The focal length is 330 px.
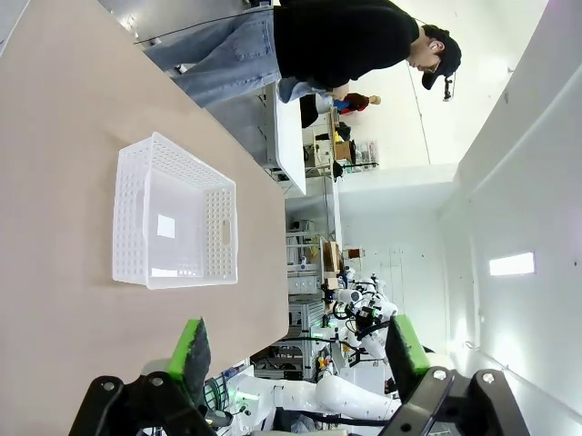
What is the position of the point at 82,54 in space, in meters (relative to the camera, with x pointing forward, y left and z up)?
(0.350, 0.289, 0.233)

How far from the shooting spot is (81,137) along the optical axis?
0.362 m

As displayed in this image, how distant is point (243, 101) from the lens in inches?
117.76

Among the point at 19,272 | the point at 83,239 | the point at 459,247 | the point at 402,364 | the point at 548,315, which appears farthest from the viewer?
the point at 459,247

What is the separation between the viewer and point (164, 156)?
0.486 m

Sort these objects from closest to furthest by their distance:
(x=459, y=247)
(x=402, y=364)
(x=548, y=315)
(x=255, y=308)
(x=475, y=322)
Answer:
(x=402, y=364), (x=255, y=308), (x=548, y=315), (x=475, y=322), (x=459, y=247)

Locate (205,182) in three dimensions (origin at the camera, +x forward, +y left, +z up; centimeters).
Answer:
(64.3, 17.0, 8.2)

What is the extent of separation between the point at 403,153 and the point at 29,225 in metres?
4.636

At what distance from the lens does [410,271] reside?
4.586 metres

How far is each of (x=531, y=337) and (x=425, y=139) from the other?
3.143 metres

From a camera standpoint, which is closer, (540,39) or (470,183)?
(540,39)

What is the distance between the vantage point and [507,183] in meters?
2.402

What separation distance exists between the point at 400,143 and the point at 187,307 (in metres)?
4.424

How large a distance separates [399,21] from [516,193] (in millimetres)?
2048

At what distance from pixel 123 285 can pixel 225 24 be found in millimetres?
1026

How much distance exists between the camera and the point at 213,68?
1.043m

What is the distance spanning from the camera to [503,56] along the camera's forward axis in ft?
10.629

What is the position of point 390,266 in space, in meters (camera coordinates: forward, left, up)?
(4.677, -1.468, -0.642)

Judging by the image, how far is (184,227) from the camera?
601mm

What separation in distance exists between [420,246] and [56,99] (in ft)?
15.822

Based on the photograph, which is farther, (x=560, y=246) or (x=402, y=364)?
(x=560, y=246)

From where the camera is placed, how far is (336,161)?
13.139ft

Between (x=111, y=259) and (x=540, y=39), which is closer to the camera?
(x=111, y=259)
